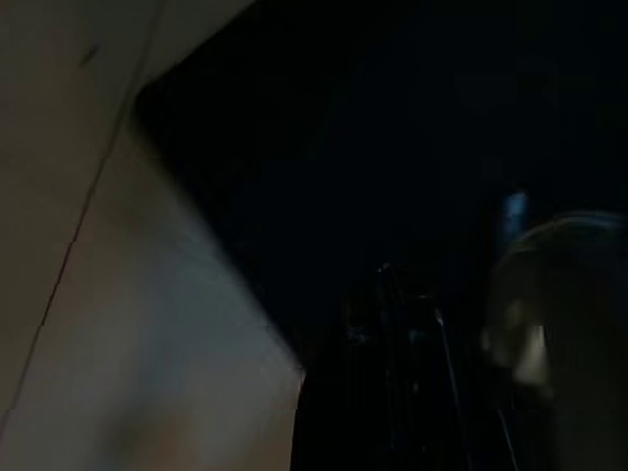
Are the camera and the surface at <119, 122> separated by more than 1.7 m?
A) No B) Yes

A) No

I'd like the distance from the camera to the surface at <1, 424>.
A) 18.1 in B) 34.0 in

B) 34.0 in

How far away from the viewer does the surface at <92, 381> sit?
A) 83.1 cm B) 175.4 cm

A) 83.1 cm

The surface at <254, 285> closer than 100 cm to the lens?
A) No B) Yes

B) Yes

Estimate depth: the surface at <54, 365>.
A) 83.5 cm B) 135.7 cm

A) 83.5 cm

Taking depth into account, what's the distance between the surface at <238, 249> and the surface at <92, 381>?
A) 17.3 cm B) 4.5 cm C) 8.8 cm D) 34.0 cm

D) 34.0 cm

